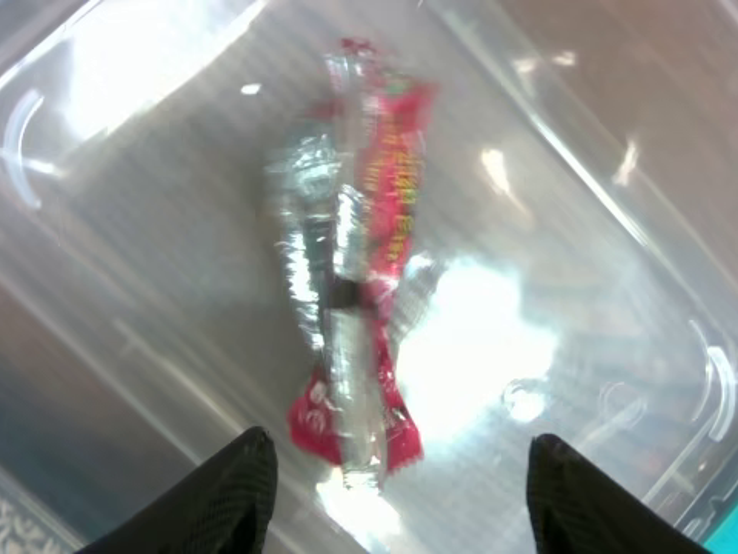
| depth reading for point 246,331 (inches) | 7.3 |
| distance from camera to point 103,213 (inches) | 7.2 |
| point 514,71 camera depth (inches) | 7.6 |
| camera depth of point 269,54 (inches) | 7.4 |
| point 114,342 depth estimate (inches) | 7.2 |
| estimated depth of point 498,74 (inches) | 7.6 |
